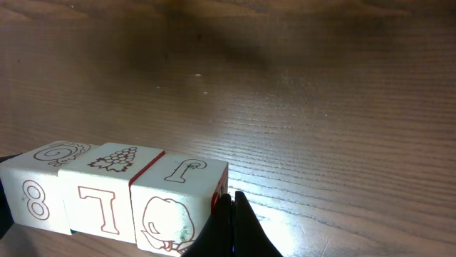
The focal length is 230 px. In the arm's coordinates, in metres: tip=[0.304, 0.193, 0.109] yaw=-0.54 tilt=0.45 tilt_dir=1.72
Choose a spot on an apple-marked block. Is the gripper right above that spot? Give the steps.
Apple-marked block: pixel (178, 189)
Going straight down, the gripper lands at: (265, 155)
Error right in the picture: about -0.011 m
Error up in the picture: about 0.015 m (measured parallel to the ground, though from here the point appears below the landing spot)
Picture right, in the arm's axes = (cos(yaw), sin(yaw)) = (cos(-0.54), sin(-0.54)) = (0.858, -0.514)
Picture up, in the arm's axes = (-sin(yaw), cos(yaw)) = (0.514, 0.858)
Move = error right * picture right + error up * picture up = -0.011 * (0.858, -0.514) + 0.015 * (0.514, 0.858) = (-0.002, 0.019) m
New position = tip + move = (0.304, 0.193) + (-0.002, 0.019) = (0.302, 0.212) m
Distance to move = sqrt((-0.002)^2 + 0.019^2) = 0.019 m
Lined up (within 0.02 m)? 0.019 < 0.02, so yes
